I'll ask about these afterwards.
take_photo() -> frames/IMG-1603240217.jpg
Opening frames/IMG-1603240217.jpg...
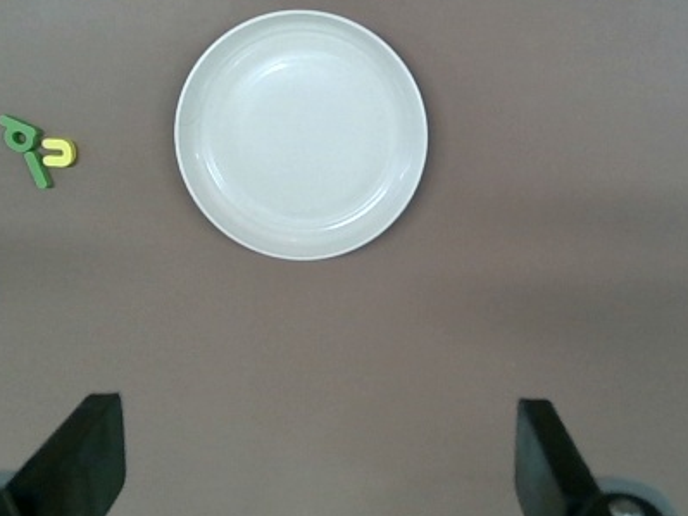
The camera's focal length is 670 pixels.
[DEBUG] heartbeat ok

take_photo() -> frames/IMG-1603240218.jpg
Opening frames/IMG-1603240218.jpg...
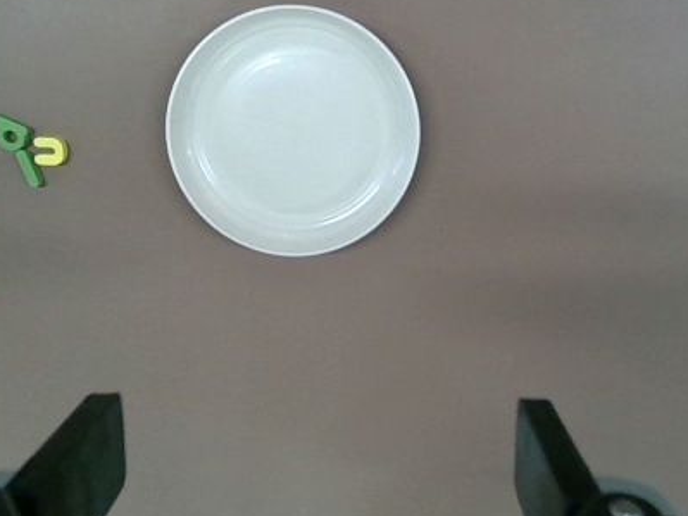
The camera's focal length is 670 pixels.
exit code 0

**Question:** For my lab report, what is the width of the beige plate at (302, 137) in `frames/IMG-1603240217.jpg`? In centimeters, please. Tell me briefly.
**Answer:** Around 19.9 cm across.

